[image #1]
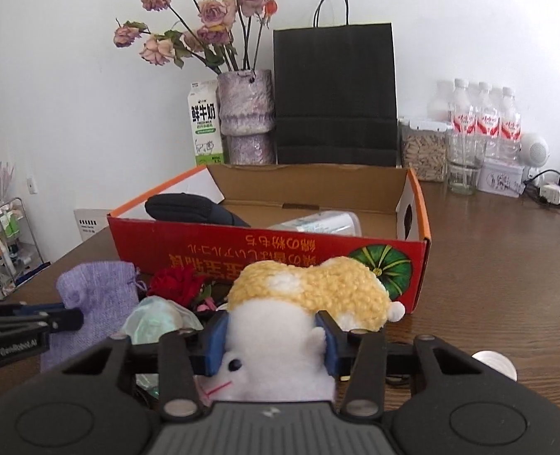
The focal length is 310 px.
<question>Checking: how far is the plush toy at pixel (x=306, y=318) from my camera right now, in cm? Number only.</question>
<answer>13.4</answer>
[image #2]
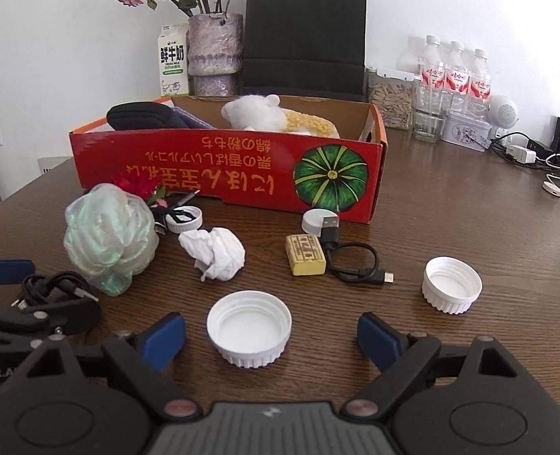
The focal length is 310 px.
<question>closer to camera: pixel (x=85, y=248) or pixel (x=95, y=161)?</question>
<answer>pixel (x=85, y=248)</answer>
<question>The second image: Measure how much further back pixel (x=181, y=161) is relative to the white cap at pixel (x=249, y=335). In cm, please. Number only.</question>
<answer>11.7</answer>
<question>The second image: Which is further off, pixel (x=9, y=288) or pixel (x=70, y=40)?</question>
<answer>pixel (x=70, y=40)</answer>
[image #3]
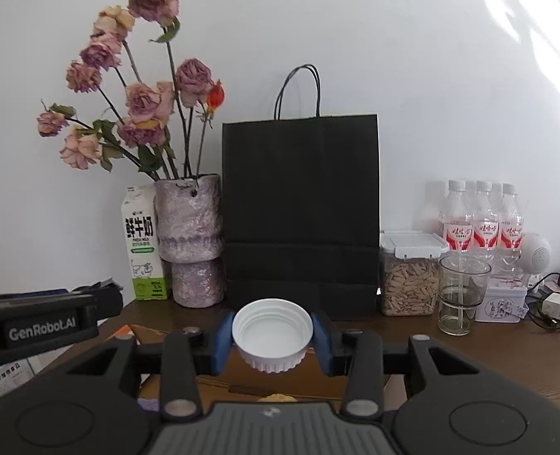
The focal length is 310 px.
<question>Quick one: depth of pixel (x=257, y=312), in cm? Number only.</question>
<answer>13.7</answer>
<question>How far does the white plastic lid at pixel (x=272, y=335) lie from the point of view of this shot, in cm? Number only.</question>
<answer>12.7</answer>
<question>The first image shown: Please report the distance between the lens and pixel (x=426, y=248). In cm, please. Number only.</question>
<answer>21.7</answer>
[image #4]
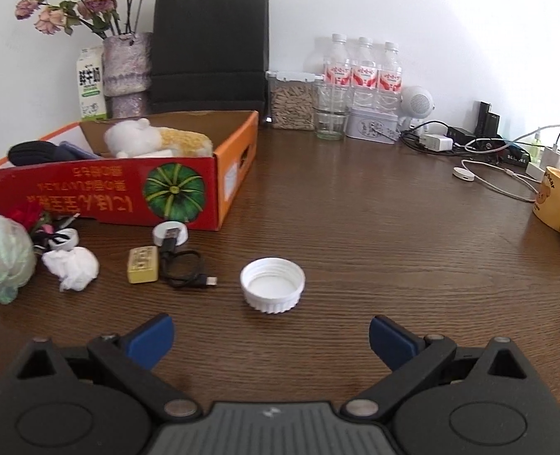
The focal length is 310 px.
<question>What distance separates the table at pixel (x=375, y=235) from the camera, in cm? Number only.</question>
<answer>28.5</answer>
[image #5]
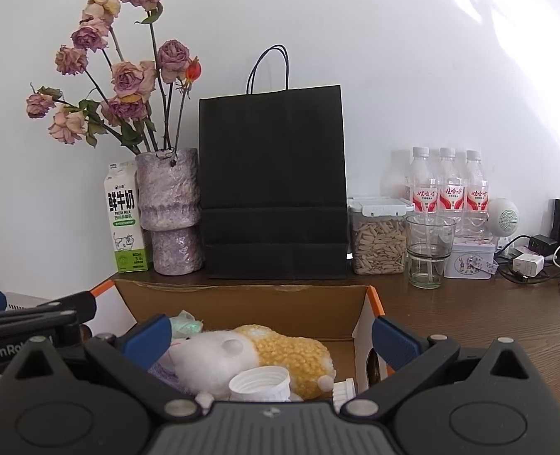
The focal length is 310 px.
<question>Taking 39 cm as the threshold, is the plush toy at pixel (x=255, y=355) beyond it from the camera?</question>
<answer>no</answer>
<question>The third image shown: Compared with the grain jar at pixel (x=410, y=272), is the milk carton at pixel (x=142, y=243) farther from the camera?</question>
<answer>yes</answer>
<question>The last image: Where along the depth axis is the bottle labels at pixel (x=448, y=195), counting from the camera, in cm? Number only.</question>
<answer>53.3</answer>
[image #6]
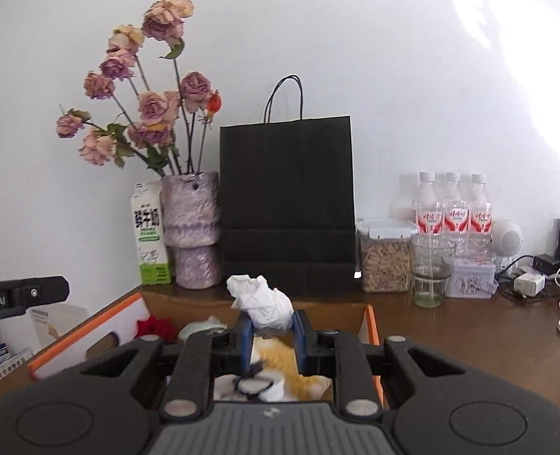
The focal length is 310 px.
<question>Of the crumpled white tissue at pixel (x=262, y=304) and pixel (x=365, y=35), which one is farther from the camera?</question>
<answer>pixel (x=365, y=35)</answer>
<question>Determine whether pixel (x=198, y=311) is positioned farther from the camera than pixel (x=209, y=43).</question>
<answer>no</answer>
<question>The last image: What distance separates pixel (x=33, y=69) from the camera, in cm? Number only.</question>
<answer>74.8</answer>
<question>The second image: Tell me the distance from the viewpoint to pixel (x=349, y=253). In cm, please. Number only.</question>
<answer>22.2</answer>
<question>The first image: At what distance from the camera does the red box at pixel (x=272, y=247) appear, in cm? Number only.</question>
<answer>25.3</answer>
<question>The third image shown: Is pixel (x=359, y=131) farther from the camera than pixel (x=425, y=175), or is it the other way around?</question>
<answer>pixel (x=425, y=175)</answer>
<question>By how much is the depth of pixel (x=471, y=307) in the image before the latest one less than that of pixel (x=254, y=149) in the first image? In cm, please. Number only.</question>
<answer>31.3</answer>
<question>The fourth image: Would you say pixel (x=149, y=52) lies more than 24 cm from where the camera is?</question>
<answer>yes</answer>
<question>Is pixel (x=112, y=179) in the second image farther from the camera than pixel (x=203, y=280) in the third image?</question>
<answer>no</answer>
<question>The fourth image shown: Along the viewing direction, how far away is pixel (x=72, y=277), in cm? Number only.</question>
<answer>18.9</answer>
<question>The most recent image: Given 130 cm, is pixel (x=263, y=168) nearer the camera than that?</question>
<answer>yes</answer>
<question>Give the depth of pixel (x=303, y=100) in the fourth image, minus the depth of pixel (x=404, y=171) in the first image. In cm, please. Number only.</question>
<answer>20.5</answer>
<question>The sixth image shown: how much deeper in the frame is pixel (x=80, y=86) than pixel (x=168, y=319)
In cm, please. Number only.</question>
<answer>30.7</answer>
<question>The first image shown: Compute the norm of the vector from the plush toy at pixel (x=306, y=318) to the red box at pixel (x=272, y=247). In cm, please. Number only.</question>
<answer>12.2</answer>
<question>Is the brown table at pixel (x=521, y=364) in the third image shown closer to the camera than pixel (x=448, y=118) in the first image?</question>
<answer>yes</answer>
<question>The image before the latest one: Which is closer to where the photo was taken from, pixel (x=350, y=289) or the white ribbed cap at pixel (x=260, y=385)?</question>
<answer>white ribbed cap at pixel (x=260, y=385)</answer>
